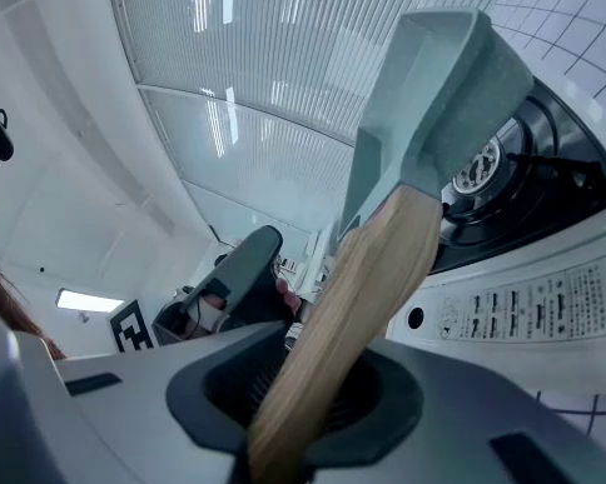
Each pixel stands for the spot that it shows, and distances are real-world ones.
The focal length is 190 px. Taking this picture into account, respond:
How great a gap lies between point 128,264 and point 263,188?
2935mm

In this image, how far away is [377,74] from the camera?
1.648ft

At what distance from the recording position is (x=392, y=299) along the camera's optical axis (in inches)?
2.63

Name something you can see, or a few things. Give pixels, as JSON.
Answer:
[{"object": "black burner", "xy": [518, 169]}, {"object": "pan", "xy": [443, 105]}, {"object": "handle", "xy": [337, 320]}]

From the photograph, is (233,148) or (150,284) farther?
(150,284)

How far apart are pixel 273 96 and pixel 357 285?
97.1 cm

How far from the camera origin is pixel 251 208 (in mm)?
1820

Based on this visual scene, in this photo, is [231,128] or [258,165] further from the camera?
[258,165]

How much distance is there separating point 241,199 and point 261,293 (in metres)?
1.702

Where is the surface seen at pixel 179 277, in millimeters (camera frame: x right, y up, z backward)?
(-2423, -706, -3321)

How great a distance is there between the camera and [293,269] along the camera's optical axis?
12.253 ft

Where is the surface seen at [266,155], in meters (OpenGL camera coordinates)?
(-0.232, 0.541, -1.105)

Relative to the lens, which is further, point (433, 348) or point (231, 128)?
point (231, 128)

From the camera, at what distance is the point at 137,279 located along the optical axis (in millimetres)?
2770

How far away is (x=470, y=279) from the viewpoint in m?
0.121

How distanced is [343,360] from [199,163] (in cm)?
175.4

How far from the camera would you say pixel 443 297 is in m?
0.143

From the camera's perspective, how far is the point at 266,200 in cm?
160.0
